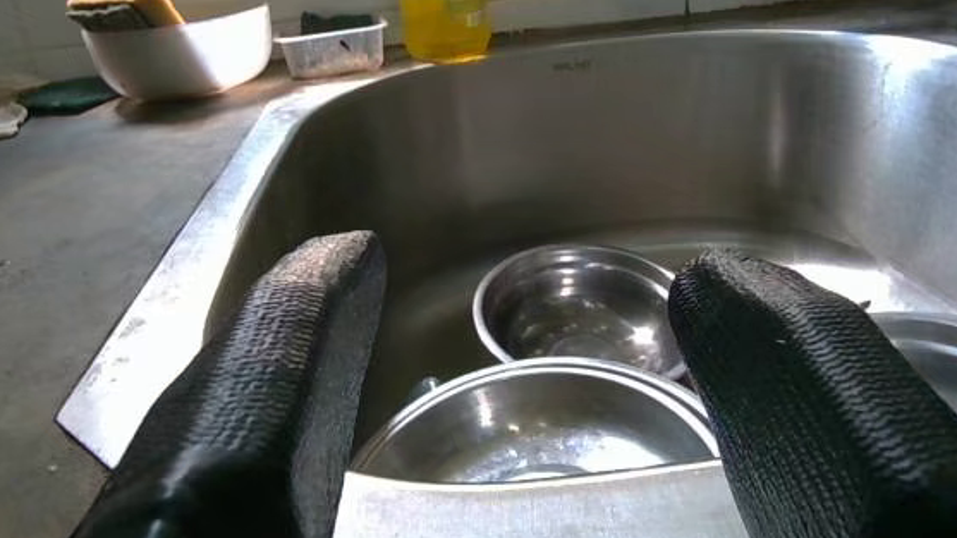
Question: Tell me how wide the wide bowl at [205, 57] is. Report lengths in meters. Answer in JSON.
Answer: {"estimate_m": 0.051}

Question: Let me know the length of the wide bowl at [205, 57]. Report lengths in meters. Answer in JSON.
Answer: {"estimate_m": 0.120}

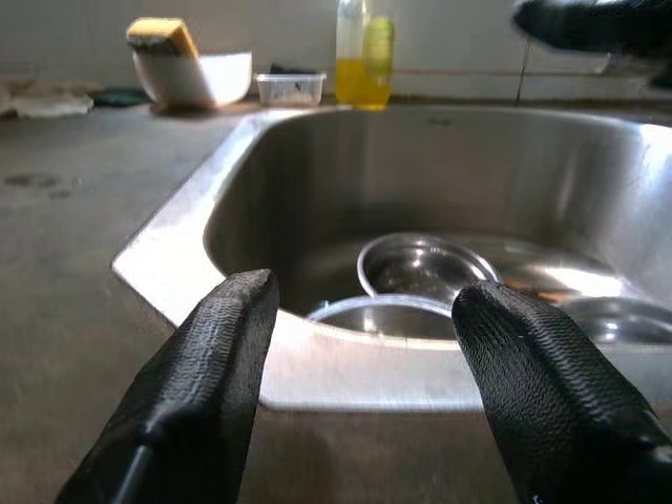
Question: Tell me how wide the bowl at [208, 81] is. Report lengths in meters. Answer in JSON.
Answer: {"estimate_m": 0.052}

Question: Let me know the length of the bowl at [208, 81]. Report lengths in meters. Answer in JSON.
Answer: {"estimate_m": 0.121}

